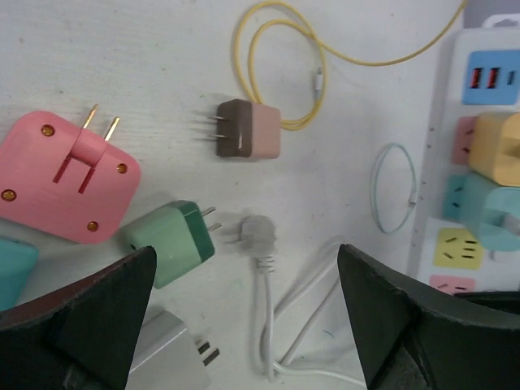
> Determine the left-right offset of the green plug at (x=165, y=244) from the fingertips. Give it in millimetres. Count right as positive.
-51
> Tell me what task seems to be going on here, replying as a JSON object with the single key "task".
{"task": "handling or sorting power plugs and adapters, possibly plugging them into a power strip"}
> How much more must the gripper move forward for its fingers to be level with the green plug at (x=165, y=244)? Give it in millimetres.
24
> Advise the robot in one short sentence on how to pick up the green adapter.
Grip it by the sides of its green body, keeping the fingers clear of the metal prongs.
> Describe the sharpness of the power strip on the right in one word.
Blurry
